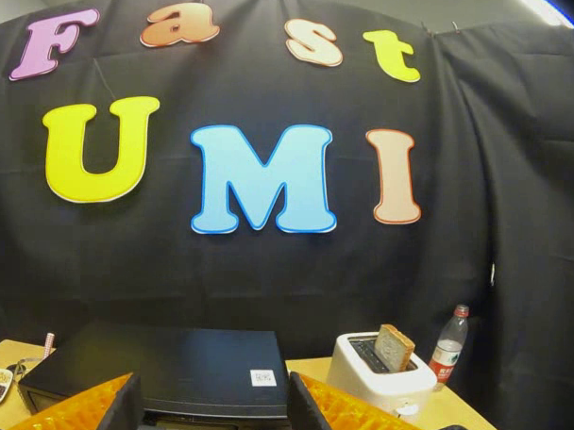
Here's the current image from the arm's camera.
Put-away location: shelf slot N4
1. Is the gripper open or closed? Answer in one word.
Open
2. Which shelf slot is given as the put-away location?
The put-away location is shelf slot N4.
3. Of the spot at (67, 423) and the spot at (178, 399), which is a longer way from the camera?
the spot at (178, 399)
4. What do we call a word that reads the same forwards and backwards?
A word that reads the same in both directions is called a palindrome.
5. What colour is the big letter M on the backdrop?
Light blue
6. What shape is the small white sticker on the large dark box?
Roughly rectangular
